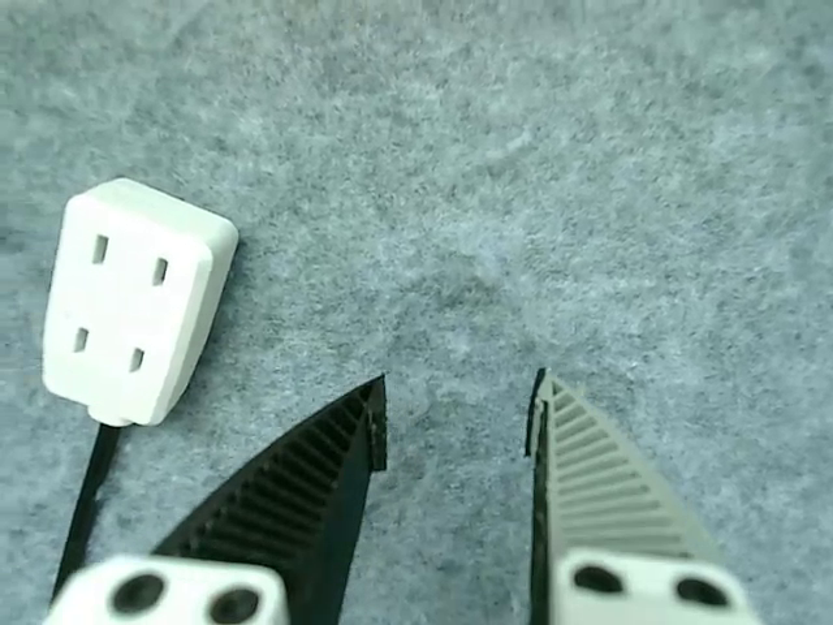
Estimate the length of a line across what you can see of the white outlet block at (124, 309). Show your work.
True span ≈ 5.8 cm
Opposite edges: (91, 417), (161, 192)
Span in pixels = sqrt((161 - 91)^2 + (417 - 192)^2) = 236 px
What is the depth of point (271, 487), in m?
0.095
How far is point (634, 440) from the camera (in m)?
0.158
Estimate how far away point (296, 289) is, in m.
0.143
